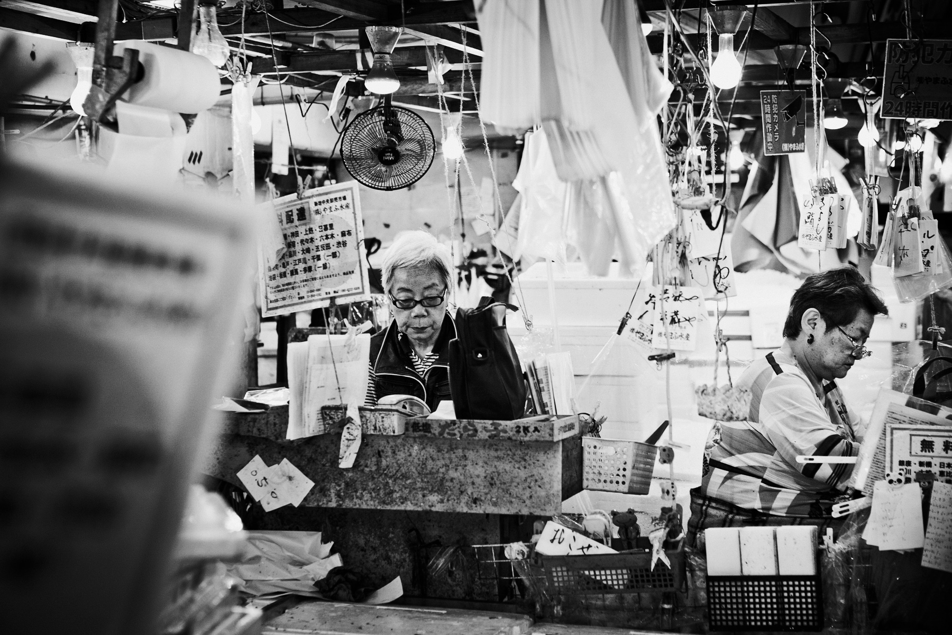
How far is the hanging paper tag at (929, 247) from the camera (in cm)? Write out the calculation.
Endpoints: (928, 219), (933, 274)
Actual span: about 32.5 cm
Span in pixels = sqrt((933 - 928)^2 + (274 - 219)^2) = 55 px
Focal length: about 830 px
Distance from the camera = focal length * actual span / span in pixels = 830 * 32.5 / 55 = 490.5 cm
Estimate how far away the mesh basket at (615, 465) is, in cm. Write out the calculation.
Endpoints: (583, 465), (654, 465)
Actual span: about 32.7 cm
Span in pixels = 654 - 583 = 71 px
Distance from the camera = focal length * actual span / span in pixels = 830 * 32.7 / 71 = 382.3 cm
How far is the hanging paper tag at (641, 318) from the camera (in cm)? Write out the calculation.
Endpoints: (646, 285), (642, 347)
Actual span: about 37.1 cm
Span in pixels = sqrt((646 - 642)^2 + (347 - 285)^2) = 62 px
Distance from the camera = focal length * actual span / span in pixels = 830 * 37.1 / 62 = 496.7 cm
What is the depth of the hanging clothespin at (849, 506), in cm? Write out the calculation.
Endpoints: (831, 512), (872, 500)
Actual span: about 17.2 cm
Span in pixels = sqrt((872 - 831)^2 + (512 - 500)^2) = 43 px
Distance from the camera = focal length * actual span / span in pixels = 830 * 17.2 / 43 = 332.0 cm
